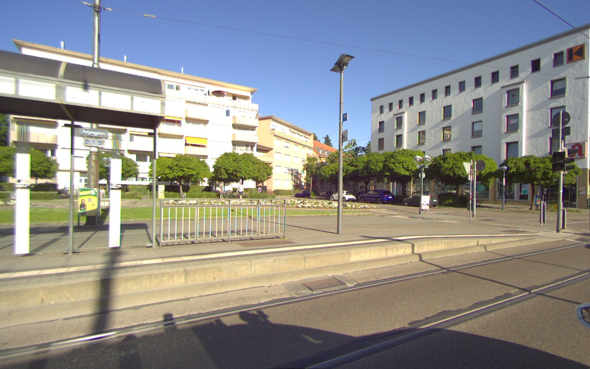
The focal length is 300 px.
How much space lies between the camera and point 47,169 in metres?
28.0

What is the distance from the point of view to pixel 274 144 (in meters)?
63.5

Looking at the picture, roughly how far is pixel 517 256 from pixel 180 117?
4788 cm

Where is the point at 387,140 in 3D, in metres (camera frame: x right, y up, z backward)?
(15.67, 7.80, -52.84)

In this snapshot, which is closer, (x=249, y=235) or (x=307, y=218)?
(x=249, y=235)

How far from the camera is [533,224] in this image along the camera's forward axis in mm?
13883

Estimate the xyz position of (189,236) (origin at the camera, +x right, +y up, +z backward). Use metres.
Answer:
(-2.58, -1.15, -7.25)

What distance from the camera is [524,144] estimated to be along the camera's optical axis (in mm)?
34997

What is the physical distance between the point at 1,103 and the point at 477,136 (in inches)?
1779

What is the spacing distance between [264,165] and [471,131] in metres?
28.0

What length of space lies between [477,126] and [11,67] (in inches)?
1799

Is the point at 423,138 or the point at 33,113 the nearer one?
the point at 33,113

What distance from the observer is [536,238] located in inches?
369

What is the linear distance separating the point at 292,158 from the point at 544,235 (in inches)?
2469

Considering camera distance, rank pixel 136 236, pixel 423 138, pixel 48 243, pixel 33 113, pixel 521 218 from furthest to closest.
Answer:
pixel 423 138
pixel 521 218
pixel 136 236
pixel 48 243
pixel 33 113

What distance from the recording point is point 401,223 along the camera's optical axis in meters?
12.3

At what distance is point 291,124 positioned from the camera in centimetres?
7269

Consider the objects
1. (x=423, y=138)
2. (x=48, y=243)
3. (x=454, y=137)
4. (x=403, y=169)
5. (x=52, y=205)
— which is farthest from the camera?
(x=423, y=138)

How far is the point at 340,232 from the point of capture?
7.86 meters

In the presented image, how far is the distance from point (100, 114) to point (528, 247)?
10.6 meters

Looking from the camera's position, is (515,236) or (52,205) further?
(52,205)

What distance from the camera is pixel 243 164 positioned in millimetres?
34265

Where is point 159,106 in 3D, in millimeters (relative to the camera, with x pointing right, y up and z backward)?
(-2142, 1198, -4714)
